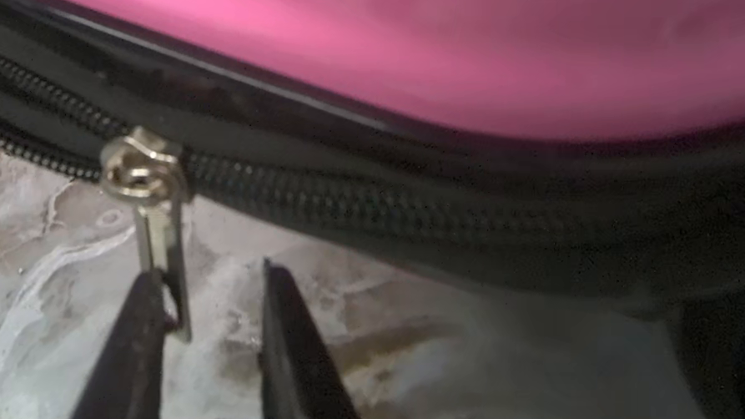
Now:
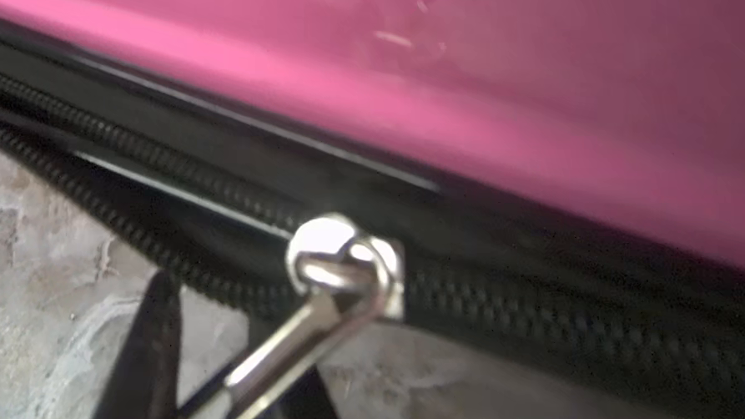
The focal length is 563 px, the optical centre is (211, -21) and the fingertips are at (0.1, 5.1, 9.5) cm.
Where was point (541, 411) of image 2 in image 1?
[458, 299]
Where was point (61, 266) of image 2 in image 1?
[7, 225]
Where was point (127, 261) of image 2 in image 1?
[74, 213]
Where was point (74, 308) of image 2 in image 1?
[22, 262]
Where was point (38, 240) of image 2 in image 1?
out of view
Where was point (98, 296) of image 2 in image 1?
[45, 249]
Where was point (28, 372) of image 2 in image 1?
out of view
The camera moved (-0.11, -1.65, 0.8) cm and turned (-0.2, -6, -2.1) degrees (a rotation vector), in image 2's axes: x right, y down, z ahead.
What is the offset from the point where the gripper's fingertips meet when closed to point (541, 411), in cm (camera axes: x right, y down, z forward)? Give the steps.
Same point in image 1: (458, 299)
Lens distortion: small
Corrected for the turn = (458, 299) rotated by (0.2, 6, 2.1) degrees = (519, 324)
Parallax in y = 324 - 411 = -87 px
Pixels from centre = 324 - (-21) = 345 px
Depth = (focal length × move down - pixels from centre × move ahead) / parallax = (563 × (-1.65) - 345 × 0.8) / (-87) = (-928.95 - 276) / (-87) = -1204.95 / (-87) = 13.8 cm
Right of the camera ≈ 8.1 cm
Down from the camera ≈ 9.9 cm
Offset = (right, down, depth) - fingertips = (8.1, 9.9, 13.8) - (0.1, 5.1, 9.5) = (8.0, 4.8, 4.3) cm
Between the fingers? no
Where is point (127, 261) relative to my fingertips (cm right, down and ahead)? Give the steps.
Same point in image 1: (74, 213)
Lens distortion: small
Corrected for the turn = (74, 213) rotated by (0.2, 6, 2.1) degrees = (127, 202)
Parallax in y = 202 - 261 = -59 px
Pixels from centre = 202 - (-21) = 223 px
Depth = (focal length × move down - pixels from centre × move ahead) / parallax = (563 × (-1.65) - 223 × 0.8) / (-59) = (-928.95 - 178.4) / (-59) = -1107.35 / (-59) = 18.8 cm
Right of the camera ≈ -2.8 cm
Down from the camera ≈ 8.8 cm
Offset = (right, down, depth) - fingertips = (-2.8, 8.8, 18.8) - (0.1, 5.1, 9.5) = (-2.9, 3.7, 9.3) cm
Between the fingers? no
